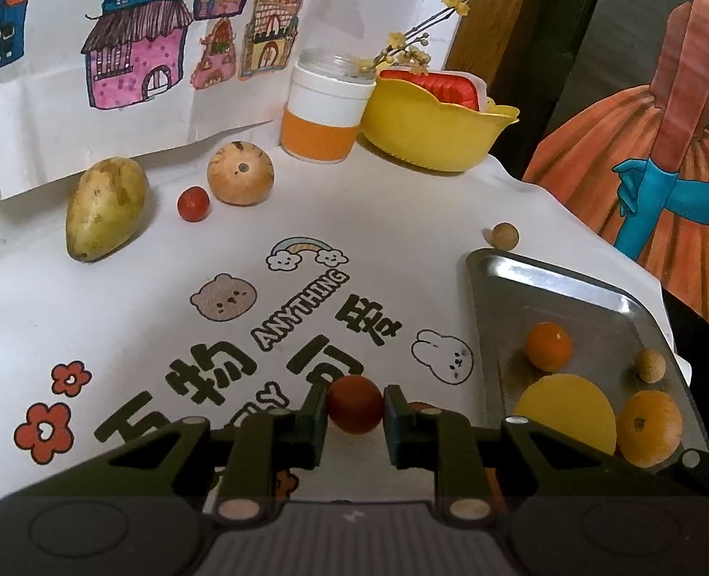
1. How far back from the lens is the surface at [512, 398], in mm?
216
2. Taking the yellow fruit at [565, 411] as the closer one, how much farther is the small tan ball at [650, 363], in mm?
83
3. camera to the surface at [599, 470] distance pls
Measure in mm.
63
4. Identify whichever of the steel tray at [562, 286] and the tan round fruit at [241, 172] lies farther from the camera.
steel tray
5. Would you say the small red tomato at [194, 204] or the desk at [139, 304] is farther from the camera?
small red tomato
6. how far away is the dark red round fruit at [353, 403] from the camera in this shot
Measure in mm.
139
